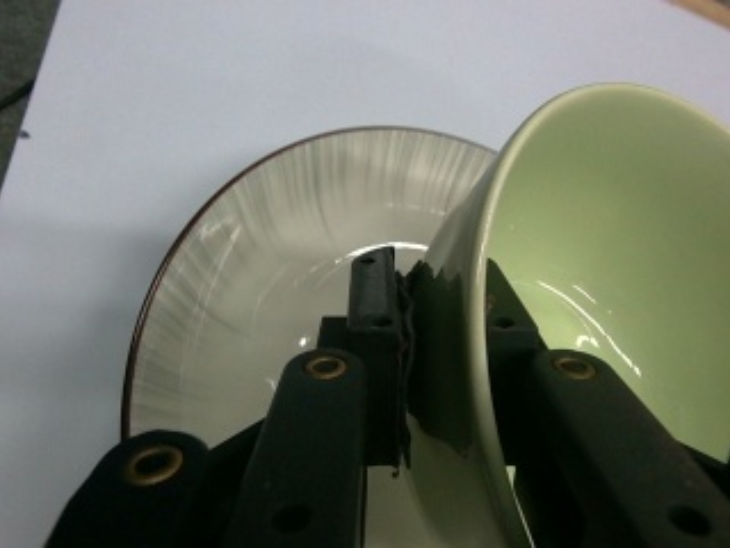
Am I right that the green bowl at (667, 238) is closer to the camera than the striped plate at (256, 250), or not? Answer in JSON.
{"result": false}
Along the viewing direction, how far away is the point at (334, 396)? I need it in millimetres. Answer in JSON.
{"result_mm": 66}
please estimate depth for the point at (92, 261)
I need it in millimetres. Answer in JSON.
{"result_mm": 139}
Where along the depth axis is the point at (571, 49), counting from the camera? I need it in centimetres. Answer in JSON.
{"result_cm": 29.6}
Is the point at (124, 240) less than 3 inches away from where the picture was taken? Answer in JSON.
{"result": false}
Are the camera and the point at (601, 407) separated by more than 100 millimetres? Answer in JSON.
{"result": false}
